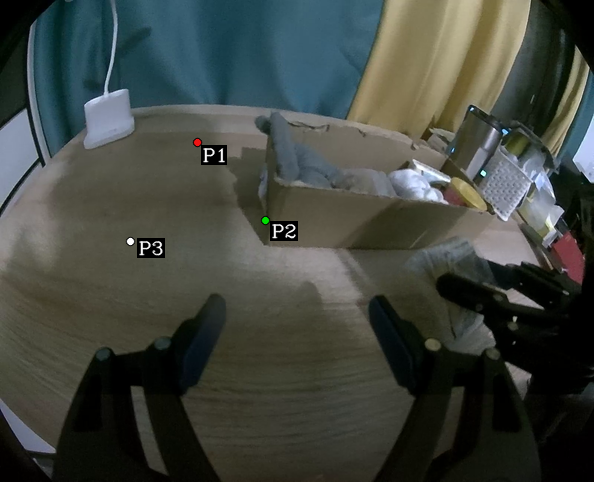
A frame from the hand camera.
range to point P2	20.5 centimeters
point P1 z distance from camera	28.9 centimeters
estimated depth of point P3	16.2 centimeters
